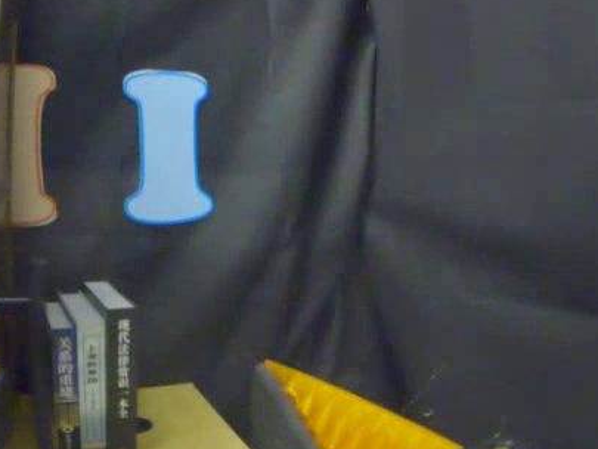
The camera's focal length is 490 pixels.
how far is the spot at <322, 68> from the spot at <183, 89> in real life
Around 30.2 cm
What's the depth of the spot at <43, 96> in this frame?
Around 67.1 cm
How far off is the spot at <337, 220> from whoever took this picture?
Around 98.5 cm
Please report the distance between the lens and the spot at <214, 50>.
Around 84.0 cm
